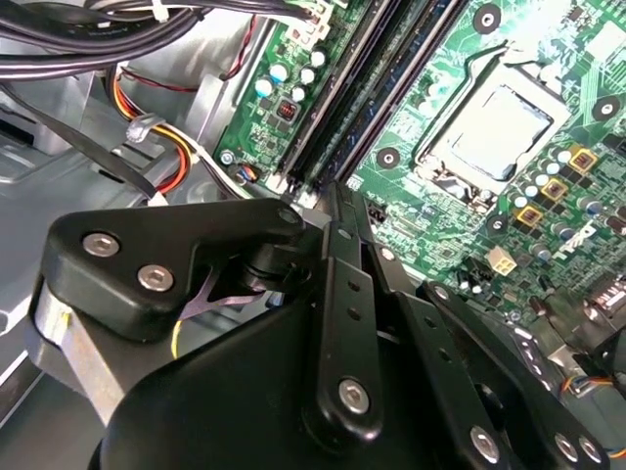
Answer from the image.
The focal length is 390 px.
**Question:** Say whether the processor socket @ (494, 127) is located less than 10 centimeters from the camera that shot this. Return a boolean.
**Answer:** False

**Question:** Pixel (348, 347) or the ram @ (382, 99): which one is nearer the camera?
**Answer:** Pixel (348, 347).

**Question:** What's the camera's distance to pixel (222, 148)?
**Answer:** 20.6 centimeters.

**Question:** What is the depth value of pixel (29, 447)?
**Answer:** 15.7 centimeters.

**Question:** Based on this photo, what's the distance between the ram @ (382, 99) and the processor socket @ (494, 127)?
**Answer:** 5.7 centimeters.

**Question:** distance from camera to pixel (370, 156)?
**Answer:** 20.4 centimeters.

